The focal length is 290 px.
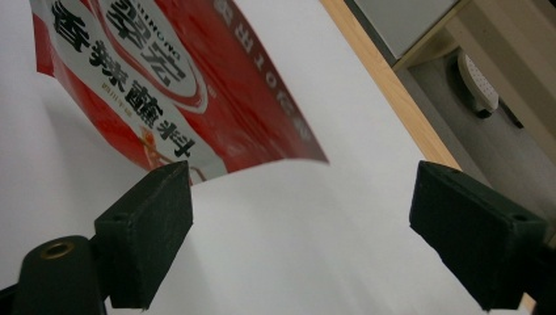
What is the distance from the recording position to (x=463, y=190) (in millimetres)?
77

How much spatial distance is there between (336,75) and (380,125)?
96 mm

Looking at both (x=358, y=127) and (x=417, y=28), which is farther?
(x=417, y=28)

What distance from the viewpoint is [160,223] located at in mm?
72

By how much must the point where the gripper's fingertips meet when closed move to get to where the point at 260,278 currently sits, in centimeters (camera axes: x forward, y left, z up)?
(14.7, 2.4, -10.4)

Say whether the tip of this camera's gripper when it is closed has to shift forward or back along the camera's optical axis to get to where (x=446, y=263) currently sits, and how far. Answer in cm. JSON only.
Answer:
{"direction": "back", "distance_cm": 2.8}

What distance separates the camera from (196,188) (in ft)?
0.891

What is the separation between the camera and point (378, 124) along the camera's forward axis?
0.401 m

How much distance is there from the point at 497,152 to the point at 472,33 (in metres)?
0.745

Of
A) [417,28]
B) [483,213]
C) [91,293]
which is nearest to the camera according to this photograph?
[91,293]

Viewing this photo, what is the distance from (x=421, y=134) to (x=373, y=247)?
0.233 metres

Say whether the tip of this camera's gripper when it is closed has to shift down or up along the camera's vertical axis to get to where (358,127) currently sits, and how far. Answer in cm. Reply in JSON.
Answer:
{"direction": "up", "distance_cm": 4.6}

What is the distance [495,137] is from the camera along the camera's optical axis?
1.628 metres

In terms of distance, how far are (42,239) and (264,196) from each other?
0.184 m

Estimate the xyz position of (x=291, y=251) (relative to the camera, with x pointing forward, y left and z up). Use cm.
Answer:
(28.1, -1.4, -9.3)

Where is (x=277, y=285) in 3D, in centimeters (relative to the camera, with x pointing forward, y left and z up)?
(26.2, 0.0, -11.8)

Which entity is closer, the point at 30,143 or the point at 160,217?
the point at 160,217

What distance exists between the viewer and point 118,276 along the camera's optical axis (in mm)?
63

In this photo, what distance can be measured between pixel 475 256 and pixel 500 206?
1.5cm

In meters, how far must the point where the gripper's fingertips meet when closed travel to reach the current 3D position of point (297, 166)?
0.212

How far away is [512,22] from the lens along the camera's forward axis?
1078mm

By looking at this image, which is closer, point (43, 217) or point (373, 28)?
point (43, 217)

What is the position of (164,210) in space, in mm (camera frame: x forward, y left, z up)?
(75, 30, -14)

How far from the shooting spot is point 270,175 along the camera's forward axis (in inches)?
12.08

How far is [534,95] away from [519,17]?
296 mm

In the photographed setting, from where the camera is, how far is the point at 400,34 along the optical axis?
4.634 feet

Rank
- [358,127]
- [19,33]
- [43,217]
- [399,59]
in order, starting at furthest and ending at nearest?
[399,59]
[358,127]
[19,33]
[43,217]
